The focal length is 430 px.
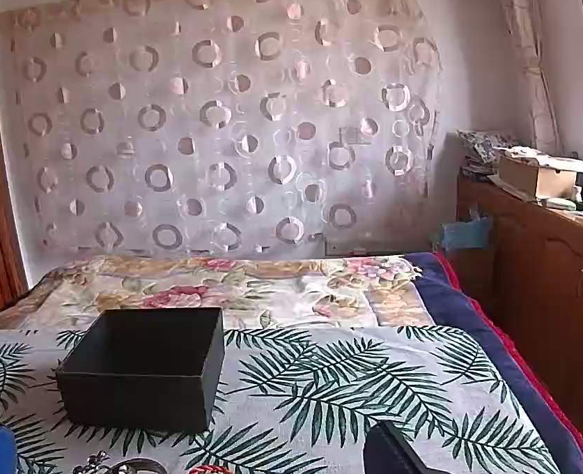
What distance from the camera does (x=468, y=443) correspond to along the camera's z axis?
0.986 feet

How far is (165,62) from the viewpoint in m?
2.005

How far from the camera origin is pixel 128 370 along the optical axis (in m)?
0.406

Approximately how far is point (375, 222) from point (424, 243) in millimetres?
309

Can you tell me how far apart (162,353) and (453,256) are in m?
1.644

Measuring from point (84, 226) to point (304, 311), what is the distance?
5.103 feet

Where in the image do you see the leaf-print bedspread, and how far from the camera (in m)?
(333, 396), 0.369 m

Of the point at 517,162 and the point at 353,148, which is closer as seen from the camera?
the point at 517,162

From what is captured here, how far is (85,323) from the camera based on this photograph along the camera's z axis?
107.8 centimetres

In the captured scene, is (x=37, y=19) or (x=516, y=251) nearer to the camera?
(x=516, y=251)

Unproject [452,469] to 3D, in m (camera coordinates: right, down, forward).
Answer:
(0.132, 0.165, 0.275)

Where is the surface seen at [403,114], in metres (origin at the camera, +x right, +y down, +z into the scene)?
(0.601, -0.639, 2.128)

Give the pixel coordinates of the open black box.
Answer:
(143,370)

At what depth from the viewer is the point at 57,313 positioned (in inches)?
42.43

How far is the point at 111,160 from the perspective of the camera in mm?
2105

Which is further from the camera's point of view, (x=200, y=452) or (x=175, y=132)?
(x=175, y=132)

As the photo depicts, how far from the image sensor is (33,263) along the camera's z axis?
2.193 meters

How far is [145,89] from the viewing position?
6.659 ft

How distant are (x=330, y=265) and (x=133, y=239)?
1212 millimetres
